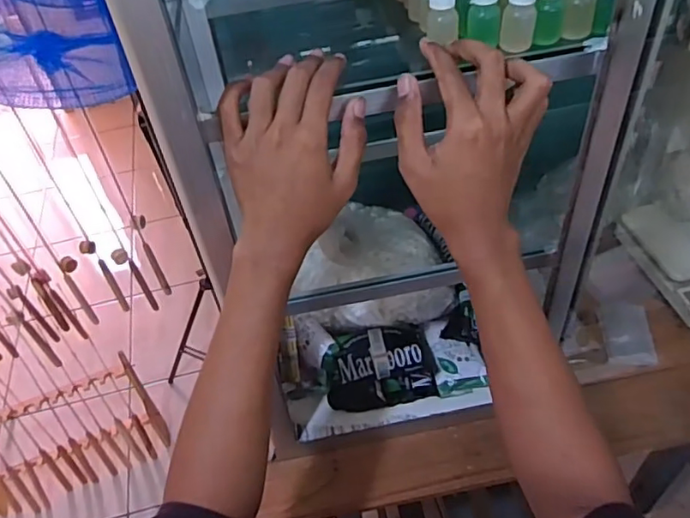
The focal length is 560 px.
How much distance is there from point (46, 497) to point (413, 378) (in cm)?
125.7

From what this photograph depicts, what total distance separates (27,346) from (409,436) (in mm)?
994

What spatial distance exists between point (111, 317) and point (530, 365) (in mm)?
1160

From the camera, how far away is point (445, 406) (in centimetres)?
68.3

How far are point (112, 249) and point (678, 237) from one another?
3.497ft

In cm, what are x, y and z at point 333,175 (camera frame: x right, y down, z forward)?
(-0.8, -6.0, 40.4)

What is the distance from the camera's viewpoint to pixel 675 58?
0.821 meters

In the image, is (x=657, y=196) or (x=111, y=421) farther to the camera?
(x=111, y=421)

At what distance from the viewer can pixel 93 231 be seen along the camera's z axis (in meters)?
1.174

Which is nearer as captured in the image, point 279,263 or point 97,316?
point 279,263

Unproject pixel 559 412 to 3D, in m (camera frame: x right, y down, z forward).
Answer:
(0.154, 0.110, 0.408)

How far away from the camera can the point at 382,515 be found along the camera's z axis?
105.2 centimetres

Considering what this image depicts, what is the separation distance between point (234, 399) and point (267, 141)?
0.184 meters

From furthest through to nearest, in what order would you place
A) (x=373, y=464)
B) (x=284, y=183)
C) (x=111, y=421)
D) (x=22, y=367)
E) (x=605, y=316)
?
(x=111, y=421) > (x=22, y=367) > (x=605, y=316) > (x=373, y=464) > (x=284, y=183)

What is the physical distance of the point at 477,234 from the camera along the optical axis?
394 millimetres

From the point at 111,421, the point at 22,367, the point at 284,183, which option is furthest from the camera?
the point at 111,421

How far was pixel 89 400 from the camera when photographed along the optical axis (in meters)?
1.406

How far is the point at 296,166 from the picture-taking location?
0.388 metres

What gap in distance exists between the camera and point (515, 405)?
41.6 centimetres

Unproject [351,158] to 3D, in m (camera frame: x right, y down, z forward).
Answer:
(0.004, -0.073, 0.406)

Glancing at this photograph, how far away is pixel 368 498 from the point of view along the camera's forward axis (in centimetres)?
66.8

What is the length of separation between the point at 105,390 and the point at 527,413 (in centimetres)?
125.7
